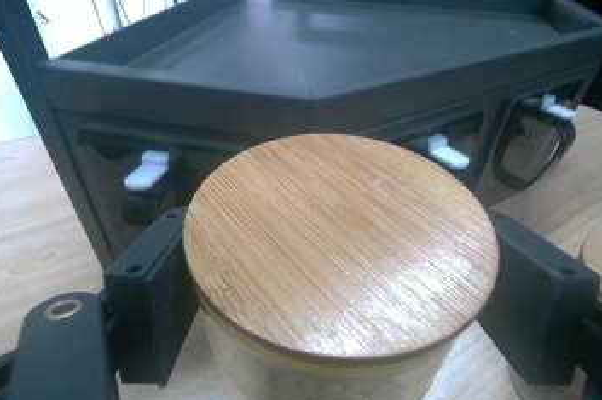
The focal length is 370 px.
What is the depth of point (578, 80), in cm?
23.4
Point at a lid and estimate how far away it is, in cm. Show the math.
Pixel: (338, 244)
Endpoints: (185, 246), (495, 246)
Span in pixels = 495 − 185 = 310 px
Physical span ≈ 5.9 cm
Distance = focal length × physical span / span in pixels = 370 × 5.9 / 310 = 7.0 cm
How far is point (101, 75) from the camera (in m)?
0.140
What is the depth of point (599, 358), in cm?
6.4
